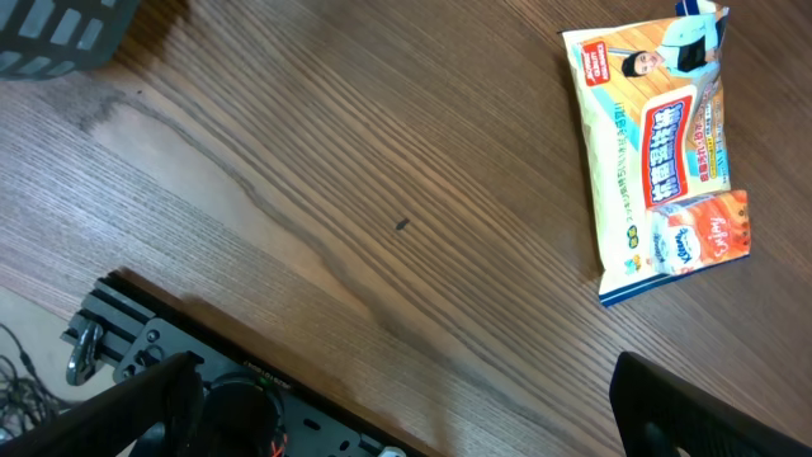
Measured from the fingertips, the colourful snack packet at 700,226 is 31.8 centimeters away.
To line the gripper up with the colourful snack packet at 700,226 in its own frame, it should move 22.6 centimeters right and 6.4 centimeters down.
